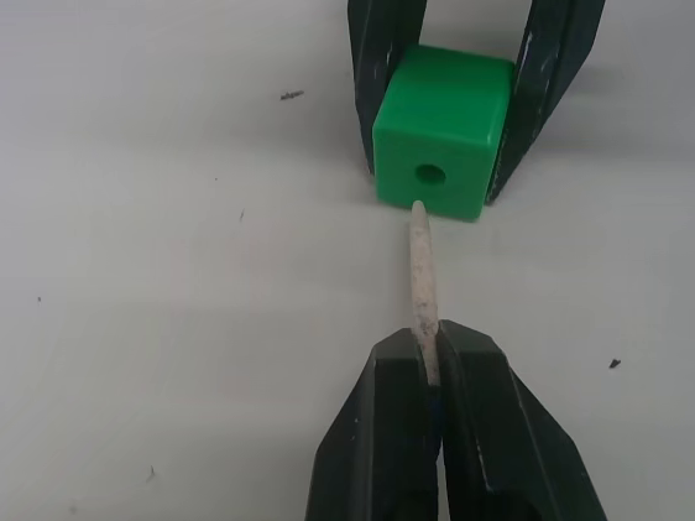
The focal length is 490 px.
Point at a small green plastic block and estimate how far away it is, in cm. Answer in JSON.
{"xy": [439, 123], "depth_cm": 10.7}
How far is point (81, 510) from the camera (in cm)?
9.9
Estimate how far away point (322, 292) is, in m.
0.118
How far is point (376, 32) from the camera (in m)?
0.113
